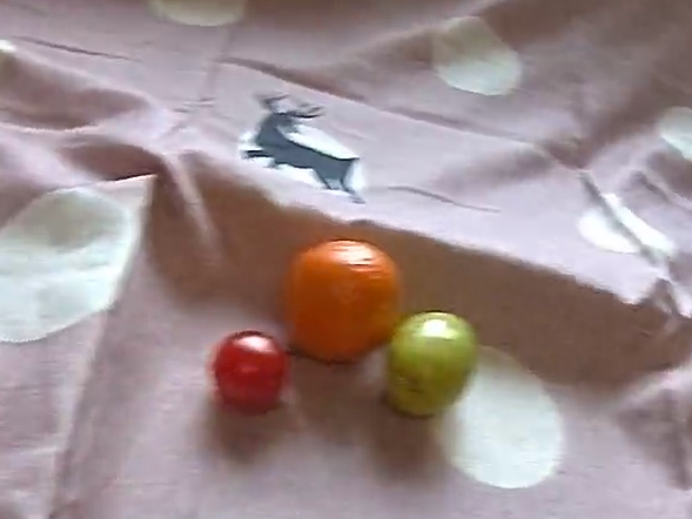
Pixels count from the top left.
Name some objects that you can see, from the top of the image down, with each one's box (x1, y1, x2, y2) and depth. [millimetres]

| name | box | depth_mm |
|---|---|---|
| orange fruit | [284, 240, 402, 363] | 253 |
| green round fruit | [387, 312, 478, 417] | 253 |
| red cherry tomato | [213, 331, 289, 413] | 237 |

